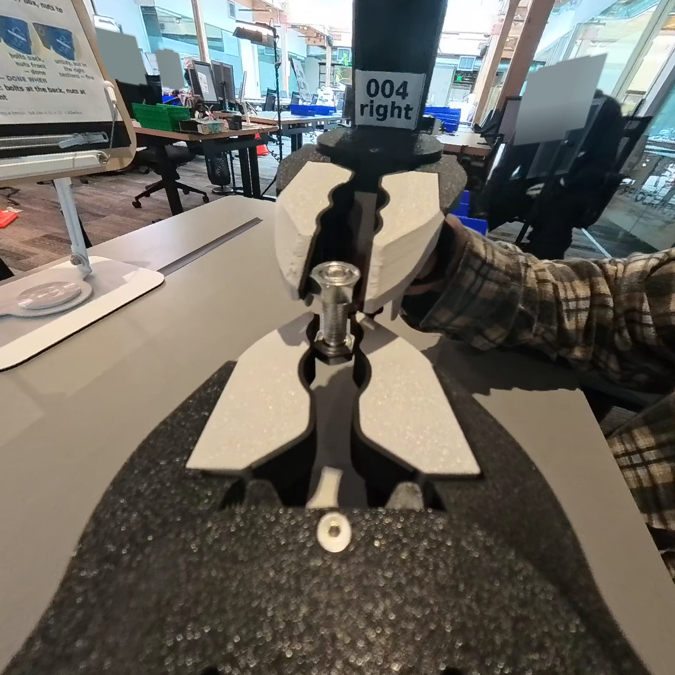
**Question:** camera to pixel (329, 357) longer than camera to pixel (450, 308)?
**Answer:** Nope

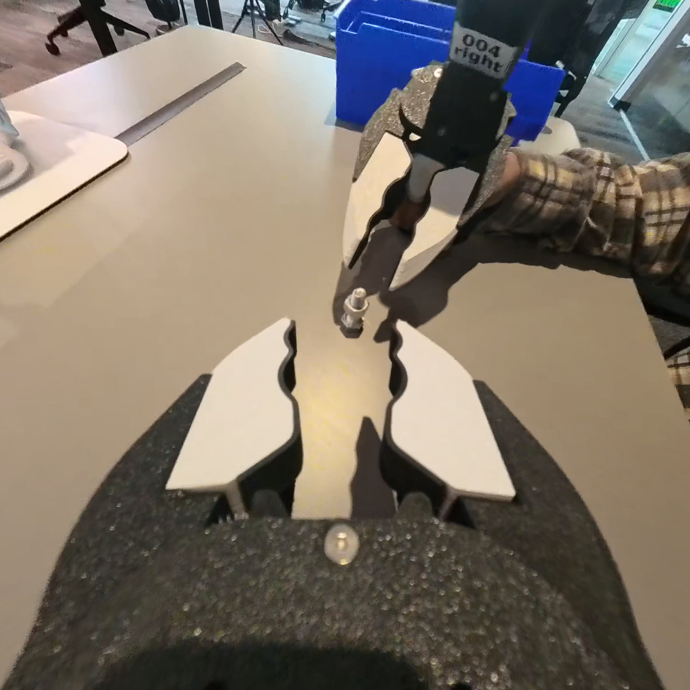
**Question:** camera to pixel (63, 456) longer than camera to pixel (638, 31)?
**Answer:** Nope

